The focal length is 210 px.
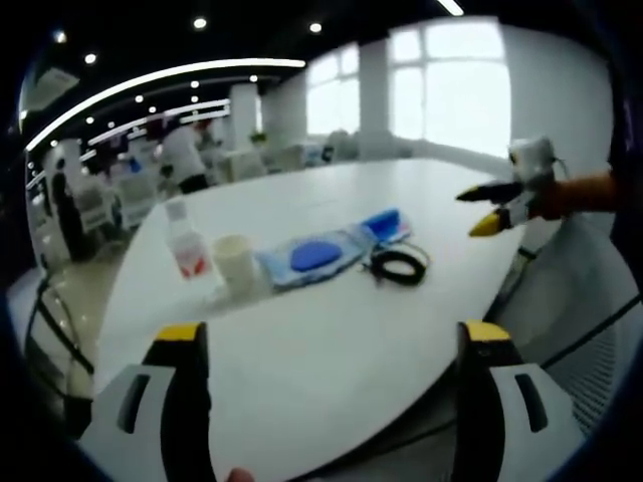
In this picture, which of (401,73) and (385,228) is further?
(401,73)

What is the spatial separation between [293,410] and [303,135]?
5076 mm

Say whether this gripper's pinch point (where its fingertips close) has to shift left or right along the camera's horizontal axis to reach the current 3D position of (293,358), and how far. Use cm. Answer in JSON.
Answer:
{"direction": "left", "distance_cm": 4.1}

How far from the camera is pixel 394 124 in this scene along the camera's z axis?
8.807 feet

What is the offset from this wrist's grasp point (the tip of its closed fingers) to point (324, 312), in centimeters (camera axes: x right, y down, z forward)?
(-0.6, 6.1, 17.4)

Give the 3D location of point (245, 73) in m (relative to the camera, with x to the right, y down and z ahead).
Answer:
(-2.074, -4.018, 3.837)

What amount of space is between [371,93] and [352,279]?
10.880ft

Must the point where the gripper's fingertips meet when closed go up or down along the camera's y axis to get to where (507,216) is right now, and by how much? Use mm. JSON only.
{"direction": "up", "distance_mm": 78}

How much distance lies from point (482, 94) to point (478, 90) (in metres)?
0.07

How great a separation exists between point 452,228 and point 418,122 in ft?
8.22

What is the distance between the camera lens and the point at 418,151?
2.52 metres

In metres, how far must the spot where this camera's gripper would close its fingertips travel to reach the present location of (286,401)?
0.14

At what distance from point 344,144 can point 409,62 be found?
63.69 inches

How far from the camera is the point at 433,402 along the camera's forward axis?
0.16m

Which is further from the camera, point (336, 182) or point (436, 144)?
point (436, 144)

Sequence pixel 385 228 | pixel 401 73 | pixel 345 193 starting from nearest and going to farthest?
1. pixel 385 228
2. pixel 345 193
3. pixel 401 73

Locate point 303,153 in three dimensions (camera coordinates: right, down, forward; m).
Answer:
(-0.396, -1.284, 3.106)

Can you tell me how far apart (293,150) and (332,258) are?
315.9cm

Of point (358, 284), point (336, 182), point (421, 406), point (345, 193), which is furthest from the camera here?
point (336, 182)

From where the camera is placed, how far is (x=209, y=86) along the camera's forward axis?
400.6 centimetres

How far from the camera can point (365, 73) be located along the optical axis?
2620 millimetres

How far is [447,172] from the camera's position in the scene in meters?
1.38

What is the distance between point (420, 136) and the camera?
2.42 m

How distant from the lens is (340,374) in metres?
0.21

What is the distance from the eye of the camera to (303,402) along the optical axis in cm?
17.6

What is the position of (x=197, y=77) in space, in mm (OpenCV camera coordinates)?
(-3057, -3670, 3180)

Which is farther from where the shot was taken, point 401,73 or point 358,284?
point 401,73
